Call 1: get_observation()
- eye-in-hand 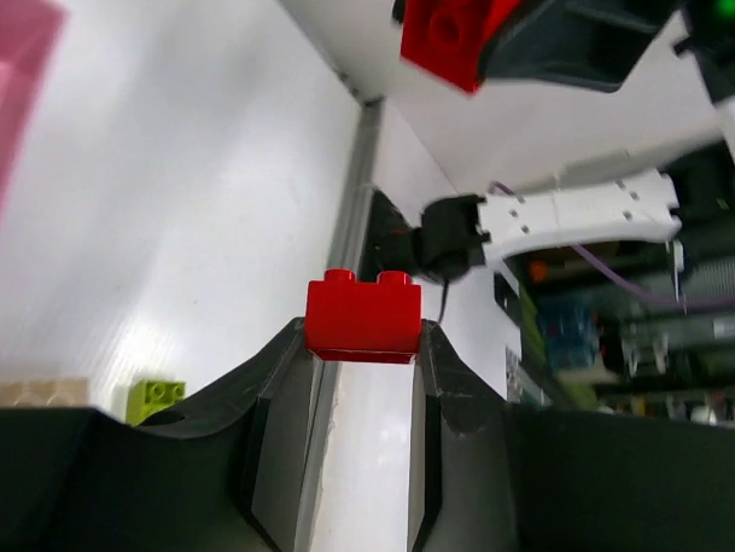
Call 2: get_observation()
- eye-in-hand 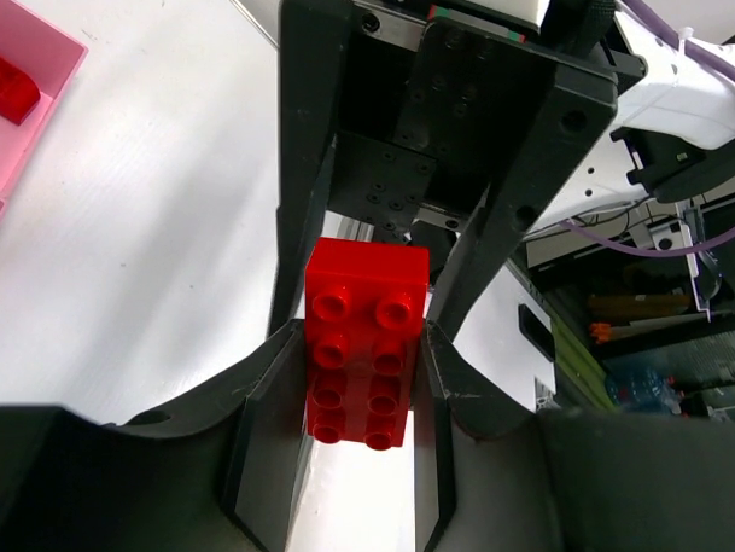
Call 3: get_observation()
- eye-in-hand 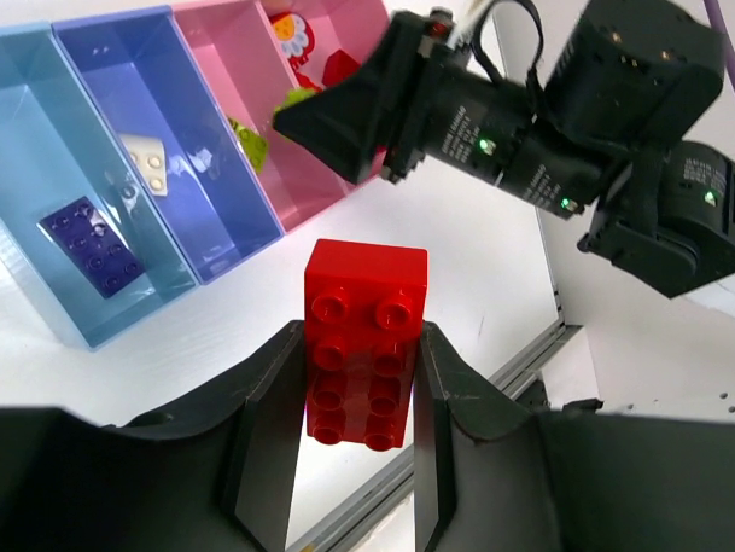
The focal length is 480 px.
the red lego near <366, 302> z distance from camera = 4.8 inches
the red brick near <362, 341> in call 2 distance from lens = 5.1 inches
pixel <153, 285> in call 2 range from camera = 16.2 inches
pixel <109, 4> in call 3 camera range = 13.6 inches
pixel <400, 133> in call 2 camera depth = 6.7 inches
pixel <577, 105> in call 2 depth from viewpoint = 5.3 inches
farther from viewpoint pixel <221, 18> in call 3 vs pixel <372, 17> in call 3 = pixel <372, 17> in call 3
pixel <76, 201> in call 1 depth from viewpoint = 12.4 inches
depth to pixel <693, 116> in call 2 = 13.2 inches
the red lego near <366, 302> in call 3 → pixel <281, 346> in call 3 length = 0.9 inches
